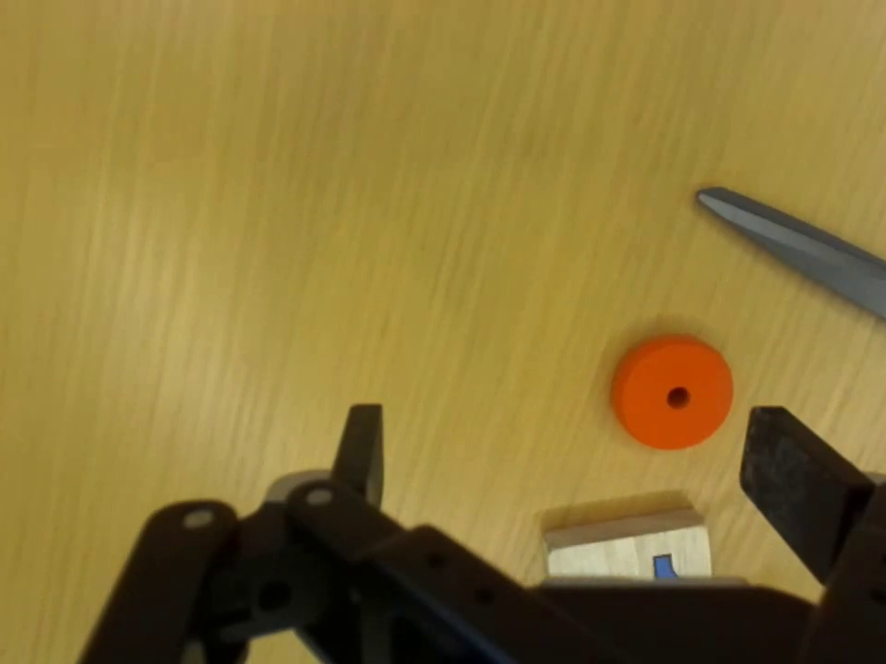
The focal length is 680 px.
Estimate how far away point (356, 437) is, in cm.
13.7
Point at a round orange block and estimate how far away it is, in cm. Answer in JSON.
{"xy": [657, 397], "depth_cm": 21.0}
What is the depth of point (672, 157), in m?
0.199
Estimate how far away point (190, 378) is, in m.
0.218
